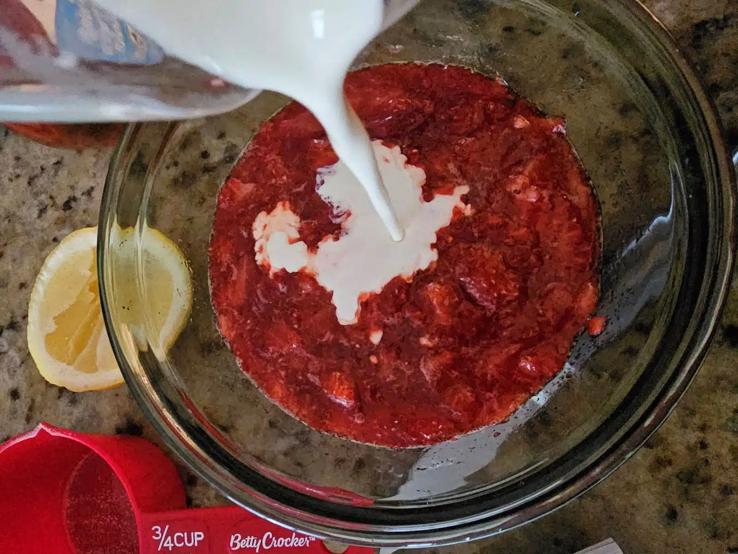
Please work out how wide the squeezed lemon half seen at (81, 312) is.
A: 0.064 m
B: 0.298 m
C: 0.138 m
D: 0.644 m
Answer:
A
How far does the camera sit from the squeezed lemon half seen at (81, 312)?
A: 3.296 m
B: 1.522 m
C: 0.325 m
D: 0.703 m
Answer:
C
